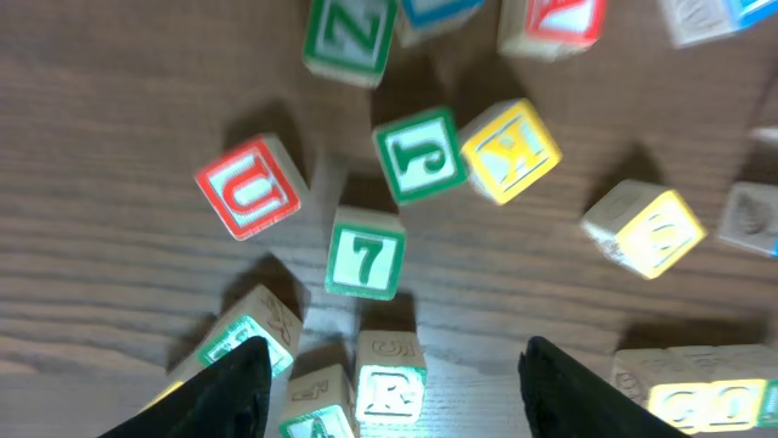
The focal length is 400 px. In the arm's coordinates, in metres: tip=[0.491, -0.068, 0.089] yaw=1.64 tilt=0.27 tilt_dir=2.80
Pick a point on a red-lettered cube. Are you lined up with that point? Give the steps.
Red-lettered cube: at (252, 183)
Spot straight below the gripper: (371, 268)
Error right in the picture ≈ -0.045 m
Error up in the picture ≈ 0.035 m
Picture right, in the arm's axes = (cos(yaw), sin(yaw)) = (cos(1.64), sin(1.64)) = (-0.069, 0.998)
Picture up, in the arm's axes = (-sin(yaw), cos(yaw)) = (-0.998, -0.069)
Move = error right × picture right + error up × picture up = -0.045 × (-0.069, 0.998) + 0.035 × (-0.998, -0.069) = (-0.032, -0.047) m
Target = tip + move = (0.491, -0.068) + (-0.032, -0.047) = (0.459, -0.115) m
Length of the move = √((-0.032)² + (-0.047)²) = 0.057 m
Lined up (within 0.02 m)? 0.057 ≥ 0.02, so no
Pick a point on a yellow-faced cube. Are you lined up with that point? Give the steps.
Yellow-faced cube: at (512, 153)
Spot straight below the gripper: (371, 268)
Error right in the picture ≈ 0.056 m
Error up in the picture ≈ 0.046 m
Picture right, in the arm's axes = (cos(yaw), sin(yaw)) = (cos(1.64), sin(1.64)) = (-0.069, 0.998)
Picture up, in the arm's axes = (-sin(yaw), cos(yaw)) = (-0.998, -0.069)
Move = error right × picture right + error up × picture up = 0.056 × (-0.069, 0.998) + 0.046 × (-0.998, -0.069) = (-0.050, 0.053) m
Target = tip + move = (0.491, -0.068) + (-0.050, 0.053) = (0.441, -0.015) m
Length of the move = √((-0.050)² + 0.053²) = 0.073 m
Lined up (within 0.02 m)? 0.073 ≥ 0.02, so no
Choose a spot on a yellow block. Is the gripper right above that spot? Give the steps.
Yellow block: at (663, 231)
Spot straight below the gripper: (371, 268)
Error right in the picture ≈ 0.127 m
Error up in the picture ≈ 0.014 m
Picture right, in the arm's axes = (cos(yaw), sin(yaw)) = (cos(1.64), sin(1.64)) = (-0.069, 0.998)
Picture up, in the arm's axes = (-sin(yaw), cos(yaw)) = (-0.998, -0.069)
Move = error right × picture right + error up × picture up = 0.127 × (-0.069, 0.998) + 0.014 × (-0.998, -0.069) = (-0.023, 0.126) m
Target = tip + move = (0.491, -0.068) + (-0.023, 0.126) = (0.468, 0.058) m
Length of the move = √((-0.023)² + 0.126²) = 0.128 m
Lined up (within 0.02 m)? 0.128 ≥ 0.02, so no
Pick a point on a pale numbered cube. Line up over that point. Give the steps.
Pale numbered cube: at (422, 163)
Spot straight below the gripper: (371, 268)
Error right in the picture ≈ 0.020 m
Error up in the picture ≈ 0.043 m
Picture right, in the arm's axes = (cos(yaw), sin(yaw)) = (cos(1.64), sin(1.64)) = (-0.069, 0.998)
Picture up, in the arm's axes = (-sin(yaw), cos(yaw)) = (-0.998, -0.069)
Move = error right × picture right + error up × picture up = 0.020 × (-0.069, 0.998) + 0.043 × (-0.998, -0.069) = (-0.044, 0.017) m
Target = tip + move = (0.491, -0.068) + (-0.044, 0.017) = (0.447, -0.051) m
Length of the move = √((-0.044)² + 0.017²) = 0.047 m
Lined up before the move (within 0.02 m)? 0.047 ≥ 0.02, so no
